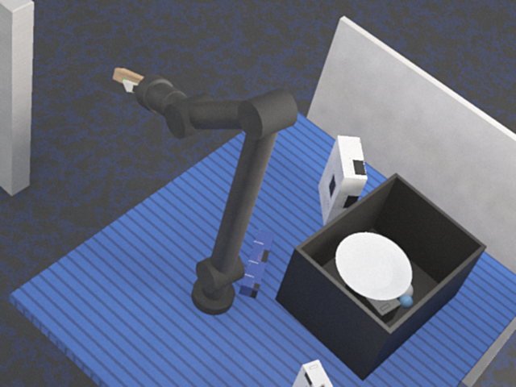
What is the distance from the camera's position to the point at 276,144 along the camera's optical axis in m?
2.716

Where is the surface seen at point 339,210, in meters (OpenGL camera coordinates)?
(0.217, -0.046, -2.502)

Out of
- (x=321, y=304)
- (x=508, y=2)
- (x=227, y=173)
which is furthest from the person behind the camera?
(x=508, y=2)

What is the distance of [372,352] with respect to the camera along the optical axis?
2.177 metres

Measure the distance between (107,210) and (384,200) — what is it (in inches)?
51.80

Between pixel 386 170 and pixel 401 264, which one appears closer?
pixel 401 264

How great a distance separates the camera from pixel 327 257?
7.993 ft

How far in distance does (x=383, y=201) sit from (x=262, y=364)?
0.562 metres

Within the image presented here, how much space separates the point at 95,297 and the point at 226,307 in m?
0.319

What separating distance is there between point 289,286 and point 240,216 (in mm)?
333

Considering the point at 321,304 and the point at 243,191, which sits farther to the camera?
the point at 321,304

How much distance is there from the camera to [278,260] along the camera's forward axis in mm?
2446

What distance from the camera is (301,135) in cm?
276.2

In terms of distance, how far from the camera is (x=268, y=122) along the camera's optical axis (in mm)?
1789

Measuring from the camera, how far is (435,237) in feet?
7.945

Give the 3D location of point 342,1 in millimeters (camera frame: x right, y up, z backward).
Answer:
(412, 940, -4567)

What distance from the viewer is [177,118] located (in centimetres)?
201.4

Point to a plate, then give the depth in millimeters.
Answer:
(373,266), 2292 millimeters
